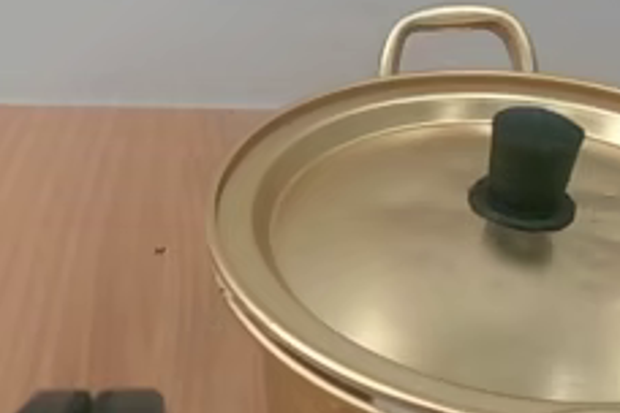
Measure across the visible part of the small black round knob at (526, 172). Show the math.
Actual span ≈ 3.2 cm
Opposite edges: (520, 229), (533, 108)
Span in the image = √((533 - 520)² + (229 - 108)²) = 122 px
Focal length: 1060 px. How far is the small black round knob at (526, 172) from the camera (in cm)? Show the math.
Distance from the camera = focal length · actual span / span in the image = 1060 · 3.2 / 122 = 27.8 cm
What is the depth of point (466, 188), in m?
0.293
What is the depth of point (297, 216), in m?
0.295
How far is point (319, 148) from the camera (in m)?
0.326
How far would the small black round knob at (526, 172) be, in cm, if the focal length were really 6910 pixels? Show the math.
Distance from the camera = focal length · actual span / span in the image = 6910 · 3.2 / 122 = 181.2 cm
